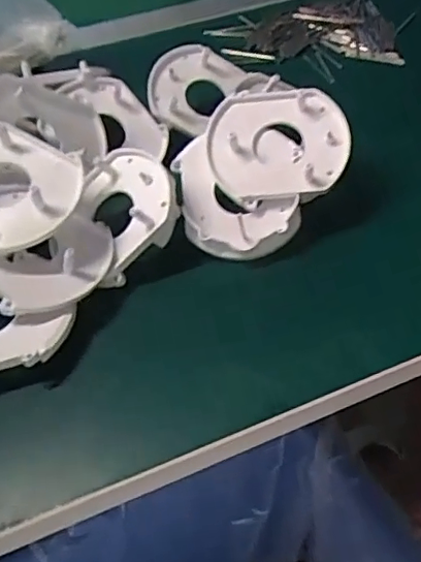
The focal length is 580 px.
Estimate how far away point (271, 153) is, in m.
0.285
